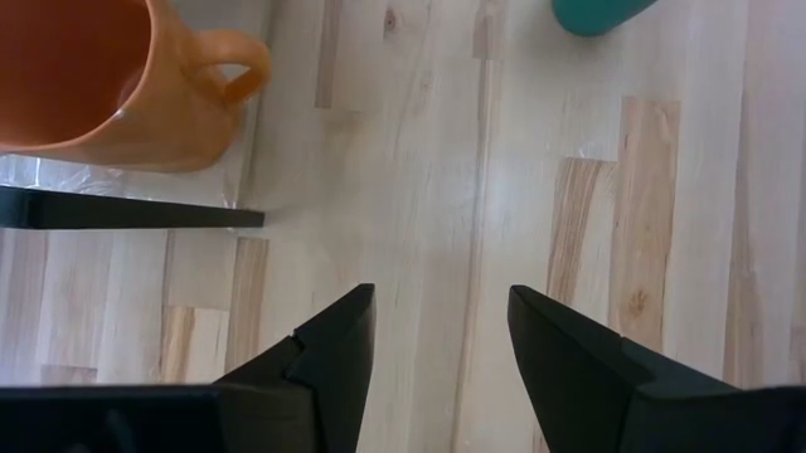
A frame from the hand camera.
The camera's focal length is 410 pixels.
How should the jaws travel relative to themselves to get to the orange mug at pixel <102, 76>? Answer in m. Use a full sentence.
My fingers reach the orange mug at pixel <102, 76> once I move 0.175m to the left, 0.059m up and 0.136m forward.
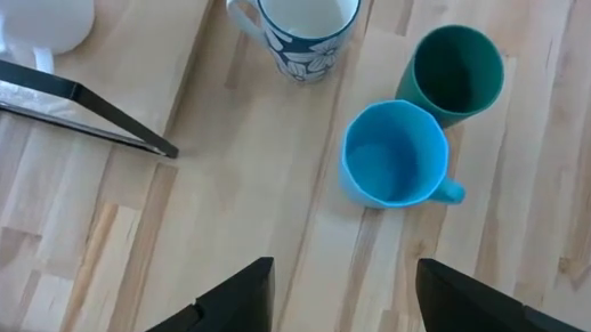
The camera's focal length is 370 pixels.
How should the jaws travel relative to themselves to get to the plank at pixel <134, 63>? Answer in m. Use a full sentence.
My fingers reach the plank at pixel <134, 63> once I move 0.178m to the left, 0.066m up and 0.270m forward.
